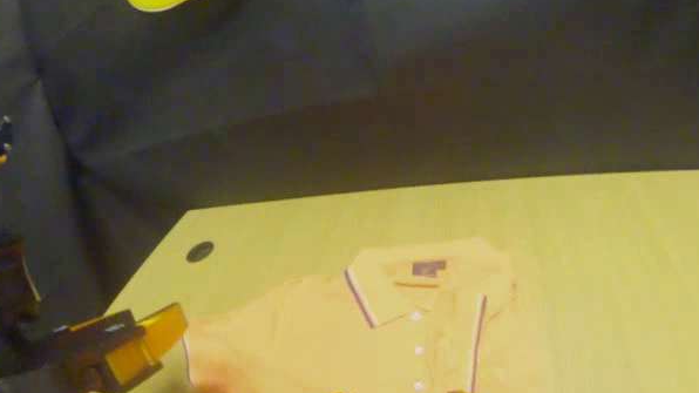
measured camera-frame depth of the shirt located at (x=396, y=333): 337 millimeters.
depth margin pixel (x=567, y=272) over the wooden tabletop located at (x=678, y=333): 123 millimeters.
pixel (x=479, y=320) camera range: 310 millimeters.
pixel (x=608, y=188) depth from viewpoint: 458 millimeters.
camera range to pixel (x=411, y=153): 554 millimeters.
